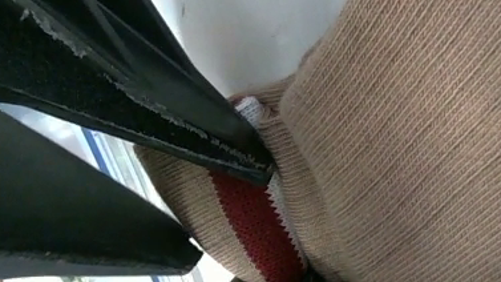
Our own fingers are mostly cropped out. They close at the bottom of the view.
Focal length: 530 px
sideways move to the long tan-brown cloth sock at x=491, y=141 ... Right: 3 centimeters.
